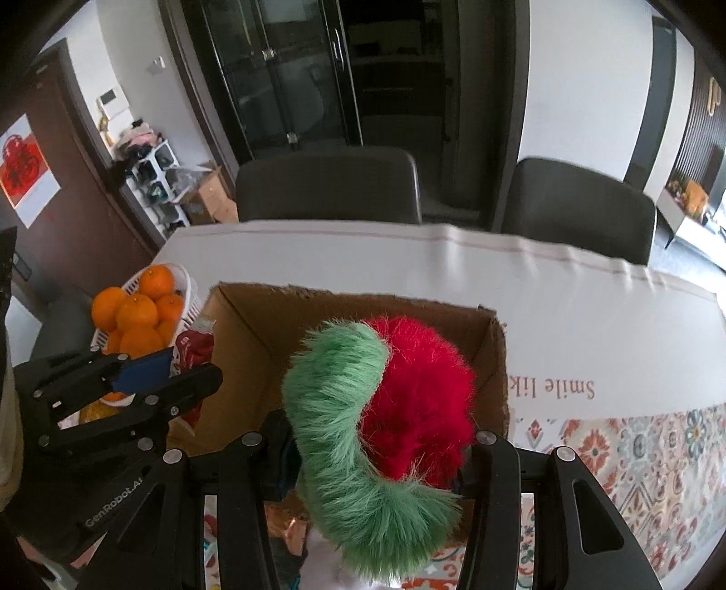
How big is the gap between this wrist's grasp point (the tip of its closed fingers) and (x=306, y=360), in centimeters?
5.8

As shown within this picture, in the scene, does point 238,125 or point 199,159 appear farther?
point 199,159

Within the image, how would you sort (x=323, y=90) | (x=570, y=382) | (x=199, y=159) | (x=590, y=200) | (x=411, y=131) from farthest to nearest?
(x=411, y=131) > (x=199, y=159) > (x=323, y=90) > (x=590, y=200) > (x=570, y=382)

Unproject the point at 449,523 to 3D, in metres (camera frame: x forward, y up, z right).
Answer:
(0.060, -0.059, 0.023)

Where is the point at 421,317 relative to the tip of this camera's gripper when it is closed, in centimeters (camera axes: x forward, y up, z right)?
(6.3, 3.3, 3.7)

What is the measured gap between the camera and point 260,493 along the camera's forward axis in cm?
6.2

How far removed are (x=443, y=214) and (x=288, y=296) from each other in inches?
58.78

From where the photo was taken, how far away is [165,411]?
0.095m

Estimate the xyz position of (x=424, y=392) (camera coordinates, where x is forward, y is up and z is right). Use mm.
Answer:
(79, -24, 17)

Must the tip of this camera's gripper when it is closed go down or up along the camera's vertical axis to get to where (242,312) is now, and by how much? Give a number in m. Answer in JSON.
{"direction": "up", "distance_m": 0.037}

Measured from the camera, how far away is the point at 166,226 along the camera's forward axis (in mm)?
1521

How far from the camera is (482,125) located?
3.464ft

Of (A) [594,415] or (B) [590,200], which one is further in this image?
(B) [590,200]

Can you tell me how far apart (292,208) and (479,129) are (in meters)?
1.149

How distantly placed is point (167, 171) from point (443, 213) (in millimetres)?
1678

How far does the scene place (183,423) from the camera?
0.126 metres

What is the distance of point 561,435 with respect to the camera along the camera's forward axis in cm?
24.2

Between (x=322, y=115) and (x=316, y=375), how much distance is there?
4.675ft

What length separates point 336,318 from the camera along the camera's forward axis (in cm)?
21.5

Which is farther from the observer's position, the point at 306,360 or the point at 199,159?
the point at 199,159

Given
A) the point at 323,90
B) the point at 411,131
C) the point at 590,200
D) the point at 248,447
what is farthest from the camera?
the point at 411,131

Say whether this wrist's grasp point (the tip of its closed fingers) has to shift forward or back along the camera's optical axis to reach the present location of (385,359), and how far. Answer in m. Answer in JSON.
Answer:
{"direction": "back", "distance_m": 0.049}

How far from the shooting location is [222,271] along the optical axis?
45.8 cm

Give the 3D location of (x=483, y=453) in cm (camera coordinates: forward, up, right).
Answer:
(7.2, -4.3, 3.6)

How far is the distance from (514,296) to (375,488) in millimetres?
359

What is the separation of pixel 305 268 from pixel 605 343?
1.543ft

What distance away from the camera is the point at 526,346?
12.21 inches
